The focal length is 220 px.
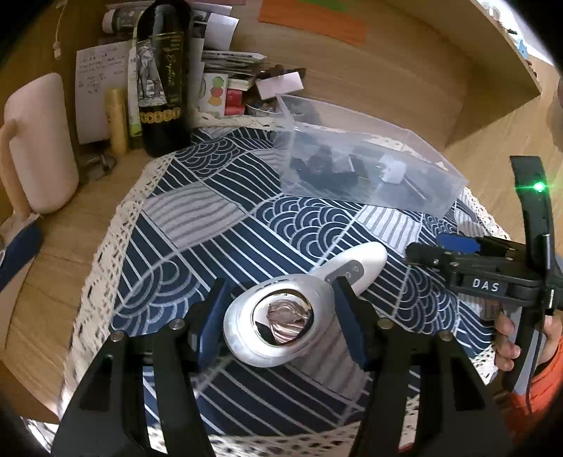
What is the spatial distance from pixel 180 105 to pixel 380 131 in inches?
12.42

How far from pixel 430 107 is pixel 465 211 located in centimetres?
26.4

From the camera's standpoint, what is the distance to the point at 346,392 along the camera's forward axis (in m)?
0.10

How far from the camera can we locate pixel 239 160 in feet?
0.78

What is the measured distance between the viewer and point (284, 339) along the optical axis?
9.3cm

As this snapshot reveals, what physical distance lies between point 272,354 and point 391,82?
49.8 cm

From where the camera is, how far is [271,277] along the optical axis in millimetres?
147

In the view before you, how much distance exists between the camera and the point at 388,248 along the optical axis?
19.1cm

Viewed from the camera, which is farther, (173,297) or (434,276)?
(434,276)

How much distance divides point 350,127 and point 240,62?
207 millimetres

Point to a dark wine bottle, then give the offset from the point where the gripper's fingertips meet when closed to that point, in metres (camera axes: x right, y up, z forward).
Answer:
(163, 77), offset (-0.130, 0.201, 0.040)

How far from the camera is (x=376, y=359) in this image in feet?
0.20

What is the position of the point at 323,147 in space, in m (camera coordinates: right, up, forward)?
(0.037, 0.069, 0.175)

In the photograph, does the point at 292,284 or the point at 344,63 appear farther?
the point at 344,63

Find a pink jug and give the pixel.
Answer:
[38,144]

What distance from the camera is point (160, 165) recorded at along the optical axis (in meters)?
0.21

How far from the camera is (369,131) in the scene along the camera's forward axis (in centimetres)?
32.8

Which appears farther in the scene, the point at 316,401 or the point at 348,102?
the point at 348,102

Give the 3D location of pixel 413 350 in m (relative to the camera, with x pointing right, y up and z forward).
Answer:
(0.050, -0.046, 0.060)
